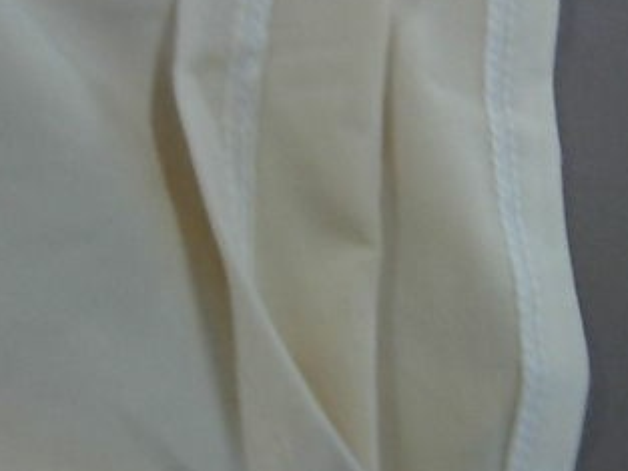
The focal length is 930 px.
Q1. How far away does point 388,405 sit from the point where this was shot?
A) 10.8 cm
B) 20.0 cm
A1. B) 20.0 cm

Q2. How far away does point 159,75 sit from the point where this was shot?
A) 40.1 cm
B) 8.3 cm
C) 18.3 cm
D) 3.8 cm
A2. C) 18.3 cm

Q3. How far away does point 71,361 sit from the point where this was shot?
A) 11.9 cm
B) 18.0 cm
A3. B) 18.0 cm

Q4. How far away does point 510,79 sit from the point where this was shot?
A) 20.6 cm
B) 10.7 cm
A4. A) 20.6 cm

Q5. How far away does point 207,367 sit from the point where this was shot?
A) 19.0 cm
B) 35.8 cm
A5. A) 19.0 cm

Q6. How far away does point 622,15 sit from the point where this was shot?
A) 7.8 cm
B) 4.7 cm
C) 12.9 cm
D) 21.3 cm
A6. D) 21.3 cm

